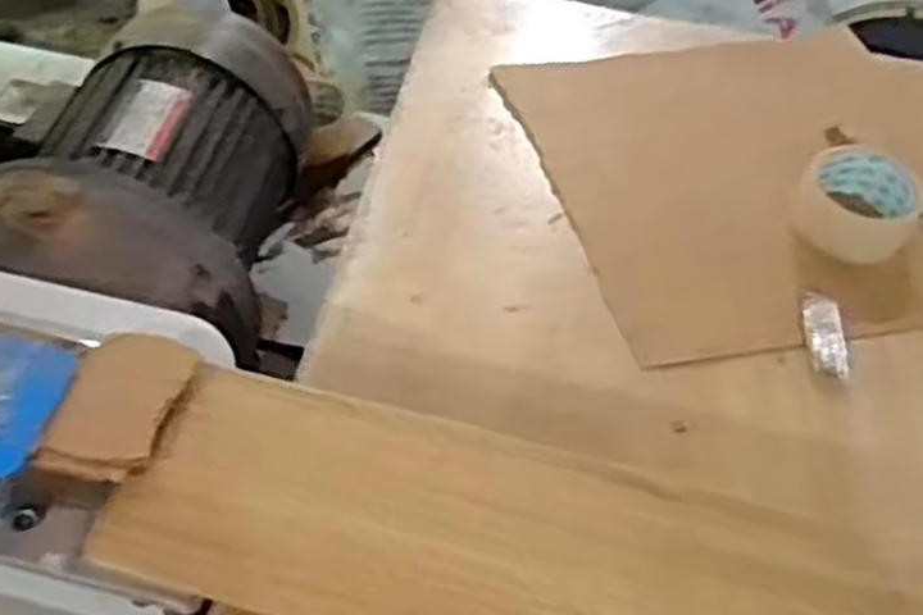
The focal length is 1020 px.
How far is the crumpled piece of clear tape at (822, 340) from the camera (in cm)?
75.7
